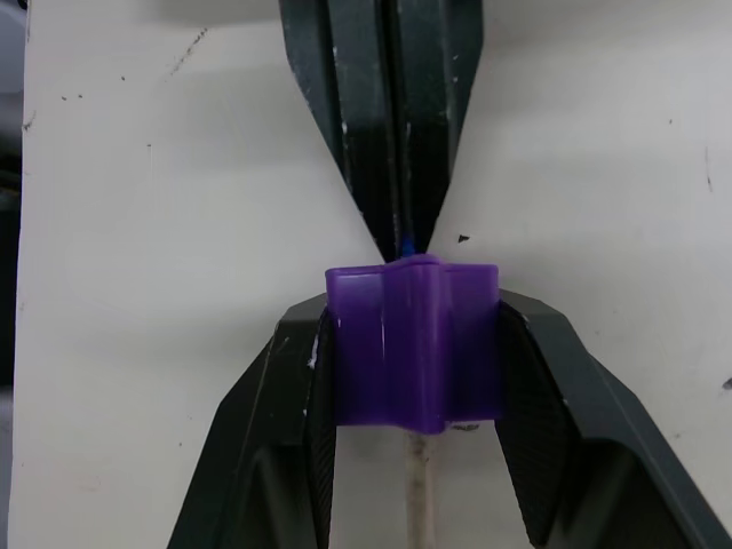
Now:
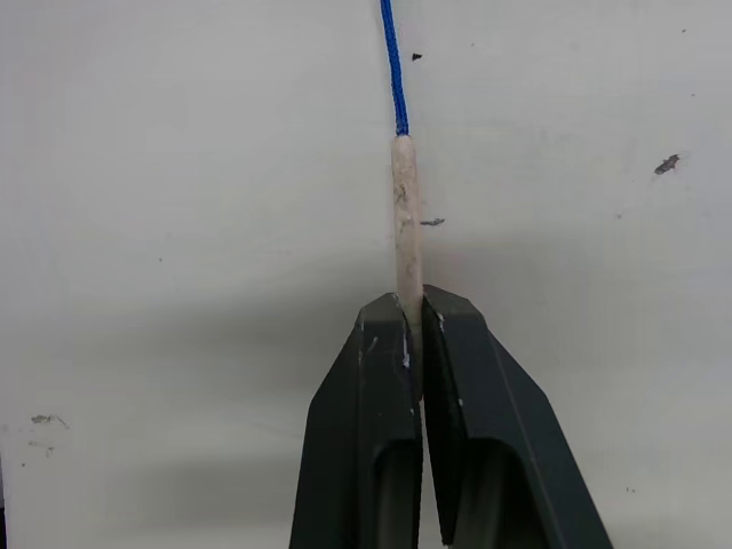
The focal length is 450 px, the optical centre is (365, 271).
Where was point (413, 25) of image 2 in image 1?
[463, 200]
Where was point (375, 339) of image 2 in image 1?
on the gripper
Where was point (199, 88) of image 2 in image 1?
[237, 252]
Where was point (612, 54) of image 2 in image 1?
[680, 242]
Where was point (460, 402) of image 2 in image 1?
on the gripper
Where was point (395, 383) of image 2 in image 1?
on the gripper
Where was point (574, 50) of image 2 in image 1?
[637, 236]
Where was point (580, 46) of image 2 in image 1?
[644, 231]
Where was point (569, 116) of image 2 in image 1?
[626, 310]
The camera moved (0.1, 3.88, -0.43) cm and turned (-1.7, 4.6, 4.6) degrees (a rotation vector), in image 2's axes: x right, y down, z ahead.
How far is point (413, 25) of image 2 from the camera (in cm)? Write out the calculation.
Same point in image 1: (463, 200)
Lens distortion: small
Corrected for the turn = (463, 200) rotated by (1.7, -4.6, -4.6) degrees = (420, 181)
Shift in y = 181 - 25 = 156 px
Pixels from centre = 181 - 271 = -90 px
Depth = (focal length * move down - pixels from centre * move ahead) / shift = (450 * 3.88 - (-90) * (-0.43)) / 156 = (1746 - 38.7) / 156 = 1707.3 / 156 = 10.9 cm
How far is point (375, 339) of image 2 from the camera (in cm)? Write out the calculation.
Same point in image 1: it moves with the camera, so can't triangulate
Depth ~ 7.3 cm
